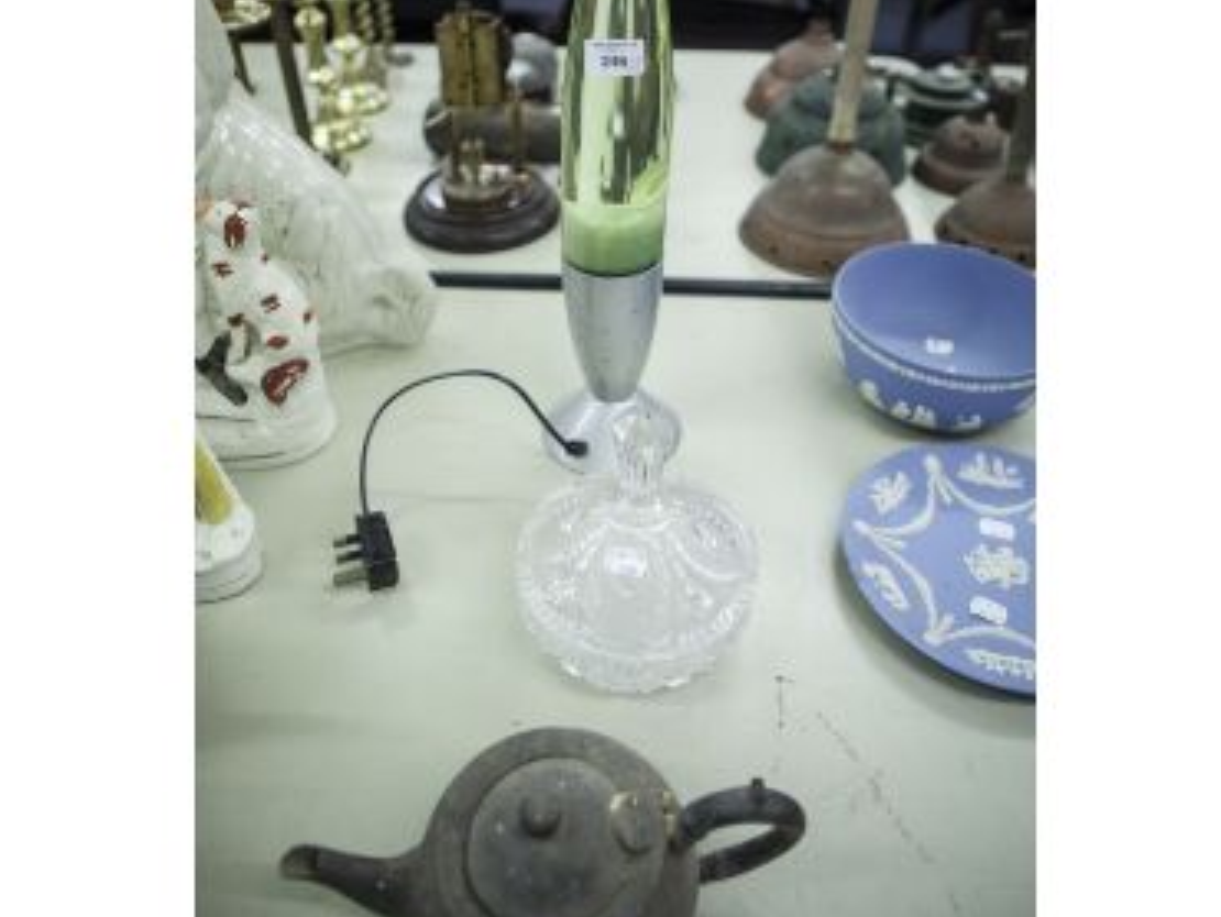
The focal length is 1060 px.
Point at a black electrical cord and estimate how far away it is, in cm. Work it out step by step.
Pixel: (374, 526)
Endpoints: (334, 582), (516, 384)
Size in pixels = sqrt((516 - 334)^2 + (582 - 384)^2) = 269 px
Physical size: about 14.9 cm
Depth = focal length * physical size / size in pixels = 1060 * 14.9 / 269 = 58.7 cm
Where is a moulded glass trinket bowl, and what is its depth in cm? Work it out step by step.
Pixel: (635, 572)
Endpoints: (631, 691), (641, 404)
Size in pixels = sqrt((641 - 631)^2 + (691 - 404)^2) = 287 px
Physical size: about 14.8 cm
Depth = focal length * physical size / size in pixels = 1060 * 14.8 / 287 = 54.7 cm
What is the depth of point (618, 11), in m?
0.531
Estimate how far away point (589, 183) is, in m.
0.571
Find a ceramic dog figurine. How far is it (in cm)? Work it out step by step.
Pixel: (255, 347)
Endpoints: (226, 202), (278, 463)
Size in pixels = sqrt((278 - 226)^2 + (463 - 202)^2) = 266 px
Physical size: about 15.8 cm
Depth = focal length * physical size / size in pixels = 1060 * 15.8 / 266 = 63.0 cm
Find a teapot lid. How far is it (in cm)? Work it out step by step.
Pixel: (552, 839)
Endpoints: (440, 885), (668, 790)
Size in pixels = sqrt((668 - 440)^2 + (885 - 790)^2) = 247 px
Physical size: about 9.2 cm
Depth = focal length * physical size / size in pixels = 1060 * 9.2 / 247 = 39.5 cm
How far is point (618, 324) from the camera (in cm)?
61.1
